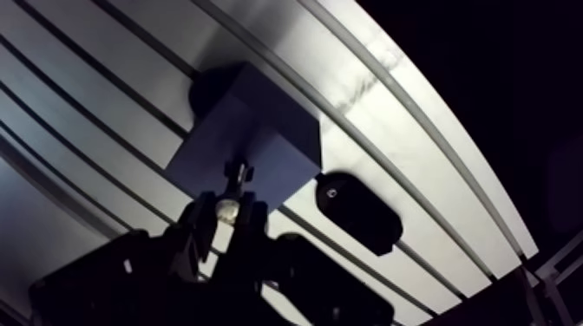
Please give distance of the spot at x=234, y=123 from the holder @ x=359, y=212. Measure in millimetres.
approx. 148 millimetres

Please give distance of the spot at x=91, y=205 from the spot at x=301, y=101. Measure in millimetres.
approx. 268 millimetres

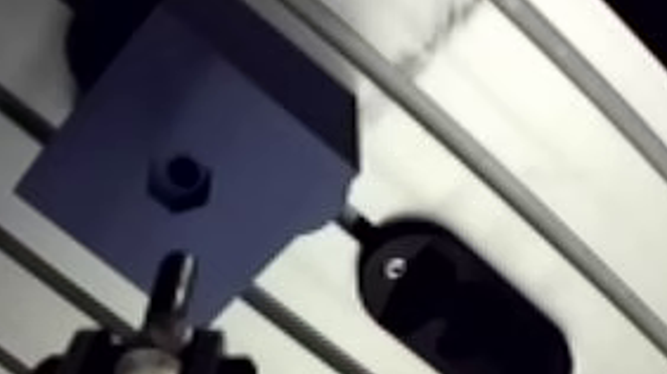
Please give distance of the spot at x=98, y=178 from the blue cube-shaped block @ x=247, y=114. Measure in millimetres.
approx. 49 millimetres

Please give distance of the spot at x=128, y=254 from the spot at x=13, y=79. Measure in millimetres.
approx. 98 millimetres

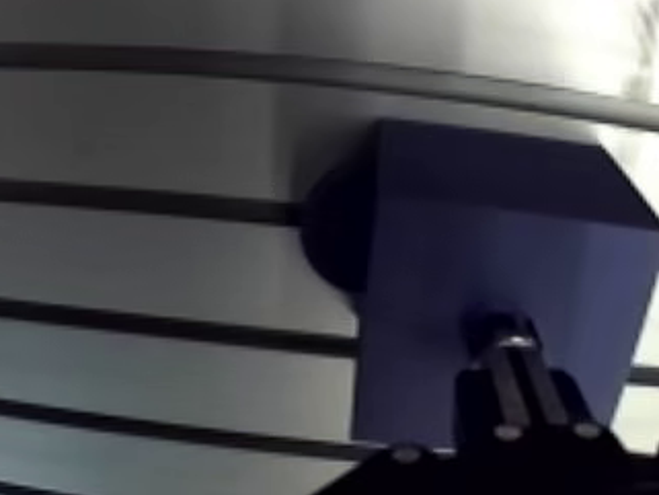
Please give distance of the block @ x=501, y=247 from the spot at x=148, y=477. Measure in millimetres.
approx. 204 millimetres

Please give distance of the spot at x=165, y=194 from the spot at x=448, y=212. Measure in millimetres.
approx. 121 millimetres

